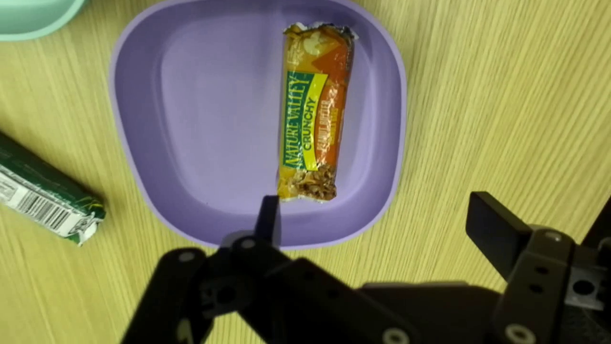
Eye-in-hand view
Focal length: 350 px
From the camera, how far is the spot at [511, 327] (cm)? Just the number.
Answer: 7.3
Need depth of the spot at [475, 160] from the camera. Use cm. Just the number.
Answer: 27.8
Say the depth of the spot at [205, 166]. Use cm. Just the number.
Answer: 28.2
